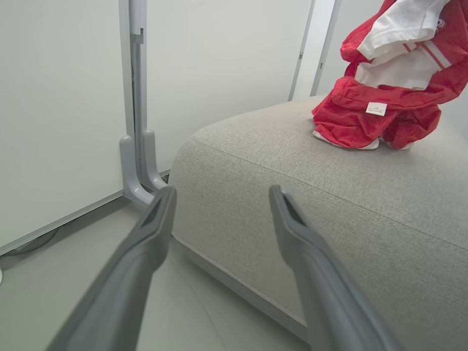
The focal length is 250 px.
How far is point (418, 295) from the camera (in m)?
0.28
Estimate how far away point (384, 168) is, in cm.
36.2
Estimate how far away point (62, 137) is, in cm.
52.9
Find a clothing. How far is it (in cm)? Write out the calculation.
Pixel: (377, 121)
Endpoints: (343, 42), (459, 94)
Span in pixels = √((459 − 343)² + (94 − 42)²) = 127 px
Physical span ≈ 18.2 cm
Depth = focal length × physical span ÷ span in pixels = 250 × 18.2 ÷ 127 = 35.8 cm
